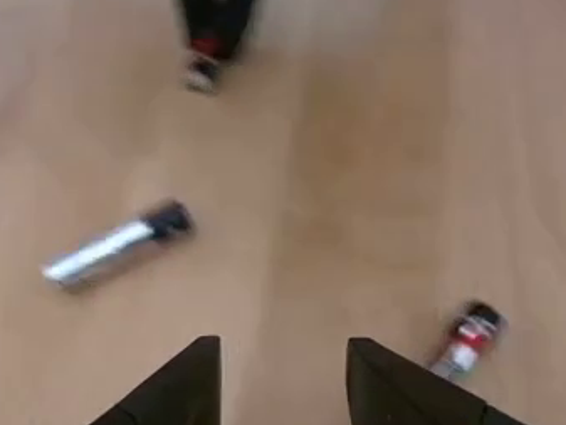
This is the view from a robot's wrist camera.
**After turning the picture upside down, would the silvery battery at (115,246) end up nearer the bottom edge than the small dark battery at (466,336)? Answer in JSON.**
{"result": "yes"}

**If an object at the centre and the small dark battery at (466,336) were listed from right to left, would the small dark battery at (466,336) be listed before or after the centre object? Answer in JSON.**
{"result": "before"}

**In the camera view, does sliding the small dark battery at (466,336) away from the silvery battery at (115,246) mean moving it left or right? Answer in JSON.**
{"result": "right"}

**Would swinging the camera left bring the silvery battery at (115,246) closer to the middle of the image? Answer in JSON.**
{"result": "yes"}

